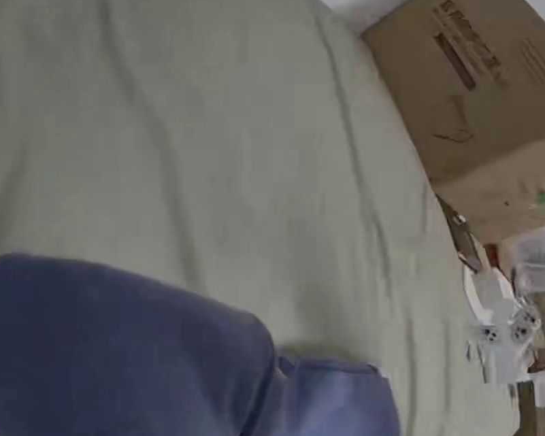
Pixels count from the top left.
Pixel [456, 354] sits 63.9cm from the camera.
Looking at pixel [425, 182] and pixel [171, 40], the camera sits closer to pixel [171, 40].
Seen from the camera, pixel [269, 70] lies at a depth of 52.7cm.
